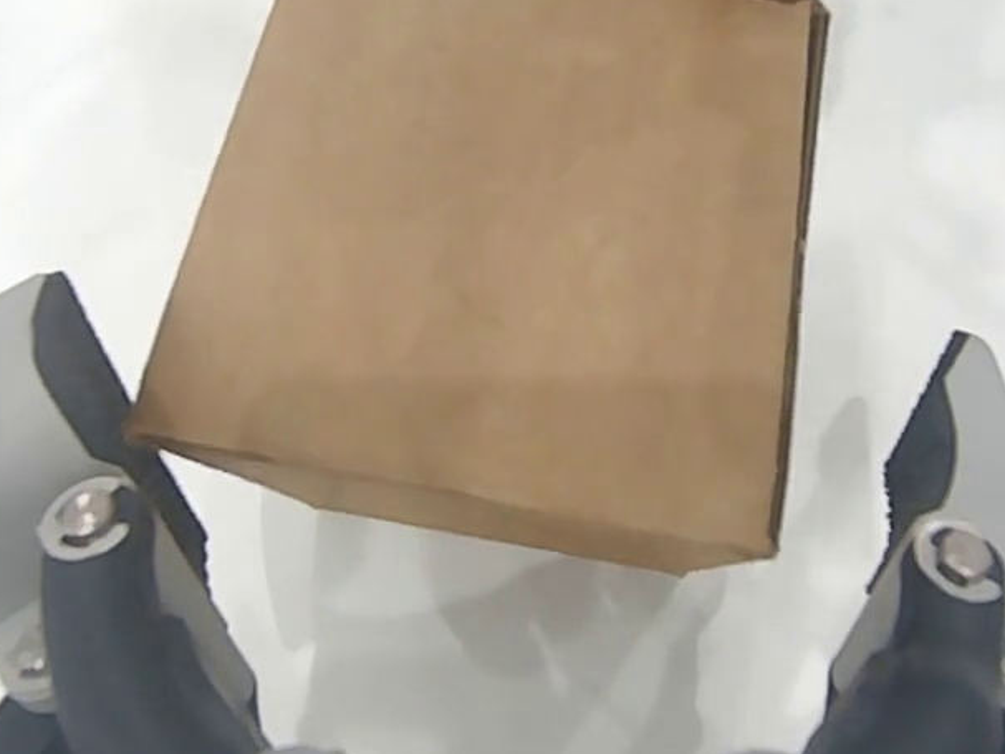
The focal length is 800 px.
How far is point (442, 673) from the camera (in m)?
0.160
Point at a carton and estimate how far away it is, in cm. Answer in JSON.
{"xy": [492, 265], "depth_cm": 9.6}
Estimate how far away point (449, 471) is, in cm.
9.0
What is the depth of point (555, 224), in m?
0.098
